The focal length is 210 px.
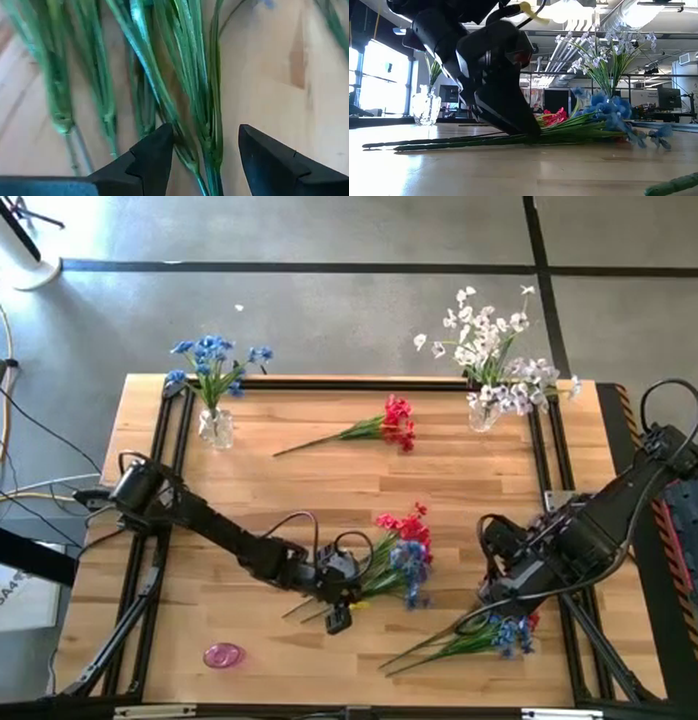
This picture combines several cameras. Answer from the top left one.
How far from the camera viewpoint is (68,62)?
111 millimetres

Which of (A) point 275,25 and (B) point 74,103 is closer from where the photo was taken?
(B) point 74,103

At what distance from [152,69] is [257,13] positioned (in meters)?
0.098

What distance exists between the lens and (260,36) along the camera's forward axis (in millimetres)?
148

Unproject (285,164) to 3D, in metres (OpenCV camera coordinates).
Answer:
(0.034, 0.020, 0.063)

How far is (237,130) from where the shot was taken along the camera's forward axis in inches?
4.69

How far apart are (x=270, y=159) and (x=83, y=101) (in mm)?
86

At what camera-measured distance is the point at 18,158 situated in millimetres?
92

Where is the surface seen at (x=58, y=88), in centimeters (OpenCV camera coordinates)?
(-5.5, -0.4, 10.4)

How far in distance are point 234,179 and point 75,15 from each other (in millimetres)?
121

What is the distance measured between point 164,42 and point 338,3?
0.178 m

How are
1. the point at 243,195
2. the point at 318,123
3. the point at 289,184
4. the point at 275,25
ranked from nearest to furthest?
the point at 289,184, the point at 243,195, the point at 318,123, the point at 275,25

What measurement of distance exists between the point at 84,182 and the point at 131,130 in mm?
72

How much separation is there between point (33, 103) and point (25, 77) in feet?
0.045

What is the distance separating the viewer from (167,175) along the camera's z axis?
0.289ft

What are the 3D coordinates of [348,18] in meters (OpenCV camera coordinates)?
(0.156, -0.072, 0.181)

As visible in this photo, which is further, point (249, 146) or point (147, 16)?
point (147, 16)

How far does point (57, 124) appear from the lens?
3.93 inches

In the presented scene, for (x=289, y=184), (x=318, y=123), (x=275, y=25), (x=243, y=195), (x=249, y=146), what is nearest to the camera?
(x=289, y=184)

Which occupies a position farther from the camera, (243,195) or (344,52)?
(344,52)

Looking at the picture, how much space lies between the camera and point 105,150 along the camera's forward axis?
10.0cm

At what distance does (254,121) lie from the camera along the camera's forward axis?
124 mm

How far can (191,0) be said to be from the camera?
0.117m
